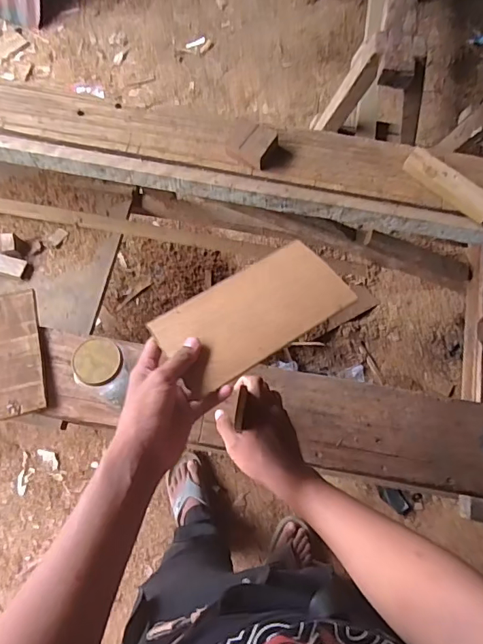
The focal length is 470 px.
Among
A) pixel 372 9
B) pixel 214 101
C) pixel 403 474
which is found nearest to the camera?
pixel 403 474

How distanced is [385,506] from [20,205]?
1.250 m

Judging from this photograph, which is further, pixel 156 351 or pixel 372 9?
pixel 372 9

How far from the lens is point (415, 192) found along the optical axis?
0.865 metres

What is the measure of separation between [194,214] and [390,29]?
599mm

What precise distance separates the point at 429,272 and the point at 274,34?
1181mm

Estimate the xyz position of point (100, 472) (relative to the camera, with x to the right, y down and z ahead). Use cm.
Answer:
(-12.5, 13.3, 41.5)

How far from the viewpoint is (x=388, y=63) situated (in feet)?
3.350

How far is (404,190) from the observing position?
2.862ft

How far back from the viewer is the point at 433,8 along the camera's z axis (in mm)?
1712

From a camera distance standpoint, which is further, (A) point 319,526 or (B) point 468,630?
(A) point 319,526

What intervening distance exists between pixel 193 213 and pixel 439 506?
1.063m

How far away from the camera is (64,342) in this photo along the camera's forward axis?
780 mm

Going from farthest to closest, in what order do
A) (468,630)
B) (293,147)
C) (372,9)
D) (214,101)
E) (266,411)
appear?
1. (214,101)
2. (372,9)
3. (293,147)
4. (266,411)
5. (468,630)

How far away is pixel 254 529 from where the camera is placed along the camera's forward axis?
1.328 m

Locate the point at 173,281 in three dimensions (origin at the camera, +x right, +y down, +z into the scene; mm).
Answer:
(-223, -132, 1530)

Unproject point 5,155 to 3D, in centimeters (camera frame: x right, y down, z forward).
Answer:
(-46.7, -32.9, 92.7)

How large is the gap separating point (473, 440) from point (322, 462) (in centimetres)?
22.7

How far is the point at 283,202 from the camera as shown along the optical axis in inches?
35.16

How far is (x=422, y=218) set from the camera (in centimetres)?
85.0

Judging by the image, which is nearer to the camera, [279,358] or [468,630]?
[468,630]

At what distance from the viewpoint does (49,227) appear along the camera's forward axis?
44.18 inches

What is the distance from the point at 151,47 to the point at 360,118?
905 mm
